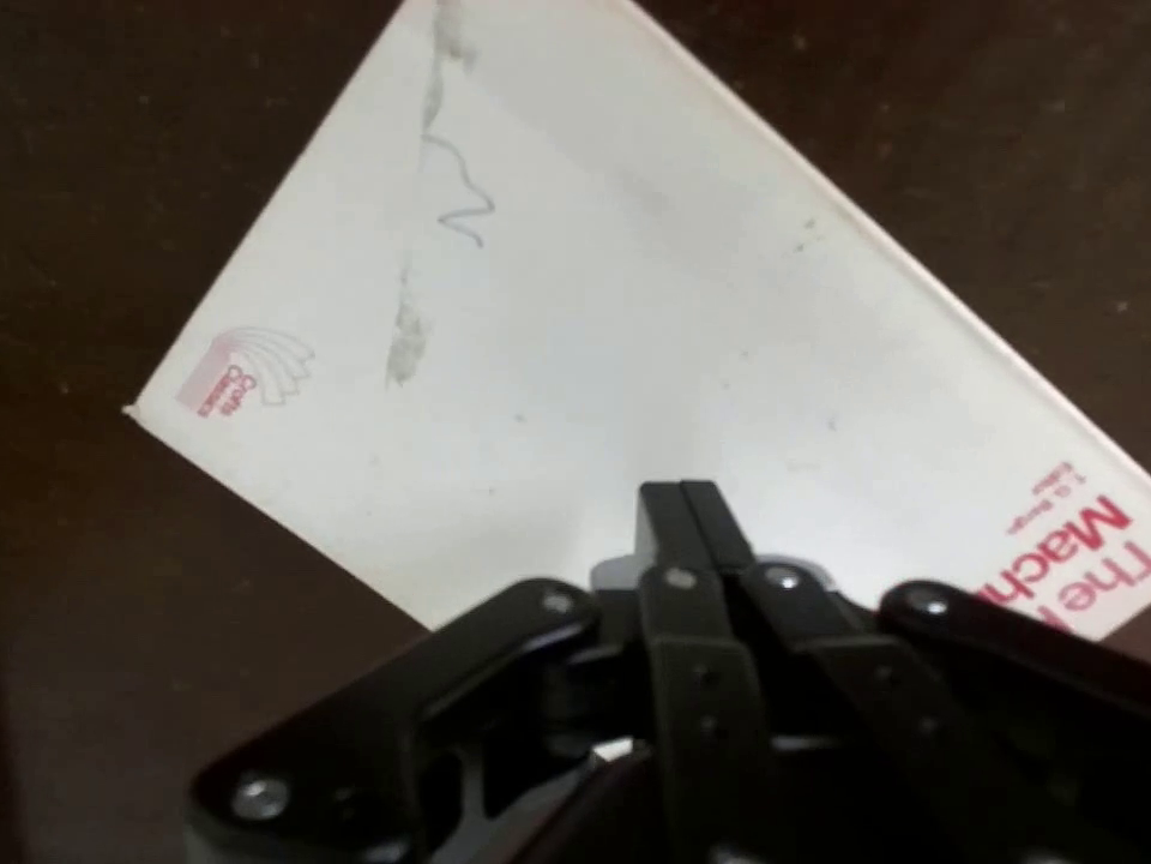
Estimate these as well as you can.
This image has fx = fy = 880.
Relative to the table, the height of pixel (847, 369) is 0 mm.
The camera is 175 mm above the table.
